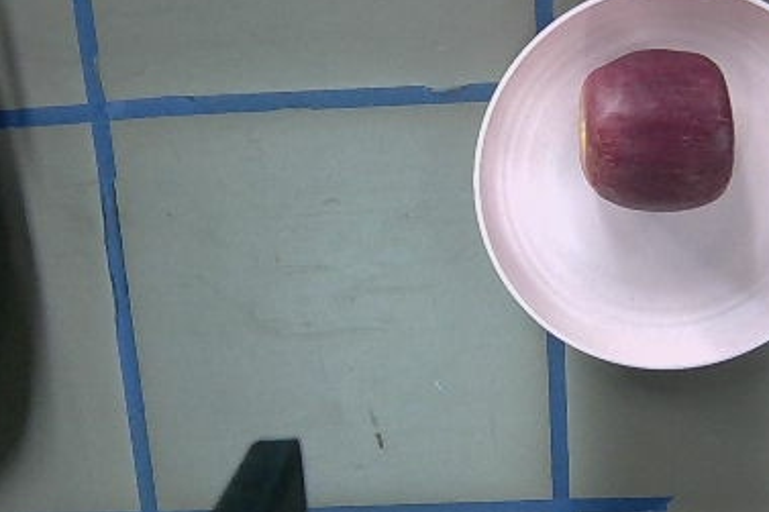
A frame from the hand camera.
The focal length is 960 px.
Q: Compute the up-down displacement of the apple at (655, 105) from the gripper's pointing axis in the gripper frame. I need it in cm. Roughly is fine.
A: 4 centimetres up
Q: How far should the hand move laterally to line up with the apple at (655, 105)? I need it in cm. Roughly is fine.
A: 4 centimetres to the right
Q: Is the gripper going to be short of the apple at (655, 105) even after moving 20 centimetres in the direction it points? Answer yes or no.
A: Yes
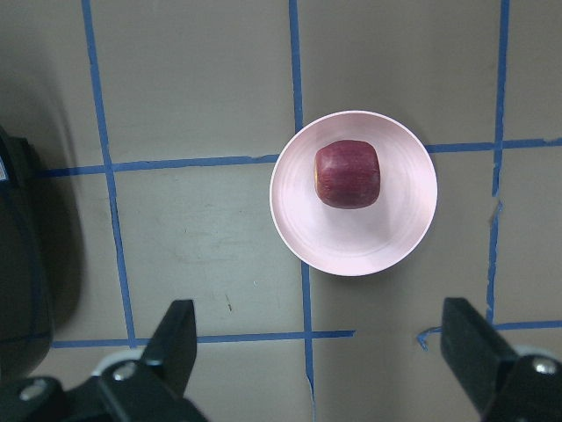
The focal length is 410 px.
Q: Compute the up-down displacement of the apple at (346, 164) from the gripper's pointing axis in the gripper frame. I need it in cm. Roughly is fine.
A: 3 centimetres up
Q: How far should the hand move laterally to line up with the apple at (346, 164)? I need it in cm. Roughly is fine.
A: 4 centimetres to the right
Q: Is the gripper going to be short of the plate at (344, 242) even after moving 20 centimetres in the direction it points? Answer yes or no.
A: Yes
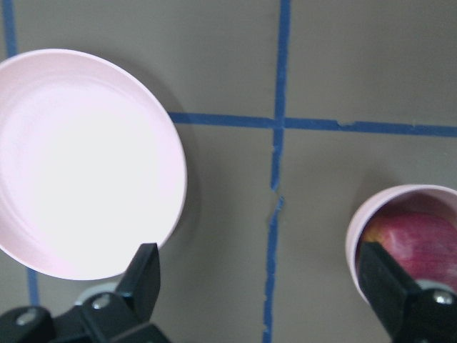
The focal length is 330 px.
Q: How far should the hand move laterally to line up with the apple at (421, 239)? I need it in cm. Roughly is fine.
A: 14 centimetres to the right
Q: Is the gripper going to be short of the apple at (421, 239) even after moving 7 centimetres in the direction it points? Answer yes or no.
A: Yes
